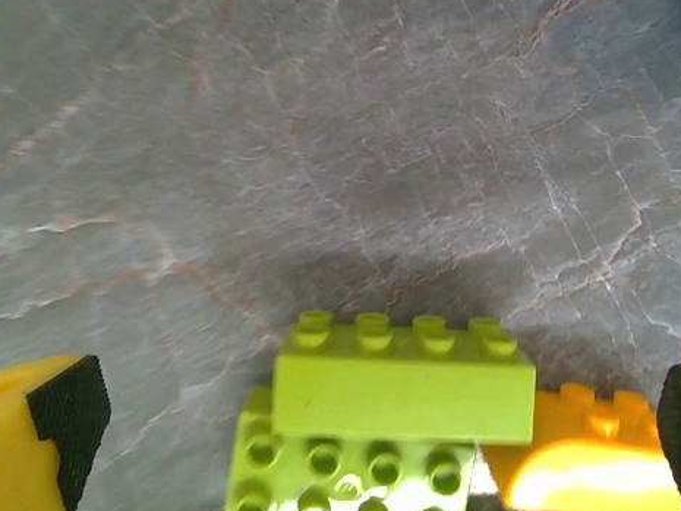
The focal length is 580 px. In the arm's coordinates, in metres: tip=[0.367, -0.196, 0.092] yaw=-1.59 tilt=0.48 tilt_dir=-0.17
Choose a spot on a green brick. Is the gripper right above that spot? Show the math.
Green brick: at (399, 382)
Going straight down, the gripper lands at: (366, 295)
Offset right in the picture ≈ 0.006 m
Offset up in the picture ≈ -0.015 m
Picture right, in the arm's axes = (cos(yaw), sin(yaw)) = (cos(-1.59), sin(-1.59)) = (-0.019, -1.000)
Picture up, in the arm's axes = (-sin(yaw), cos(yaw)) = (1.000, -0.019)
Move = offset right * picture right + offset up * picture up = 0.006 * (-0.019, -1.000) + (-0.015) * (1.000, -0.019) = (-0.015, -0.006) m
Goal = tip + move = (0.367, -0.196) + (-0.015, -0.006) = (0.352, -0.202) m
Length of the move = sqrt((-0.015)^2 + (-0.006)^2) = 0.016 m
Lined up (within 0.02 m)? 0.016 < 0.02, so yes
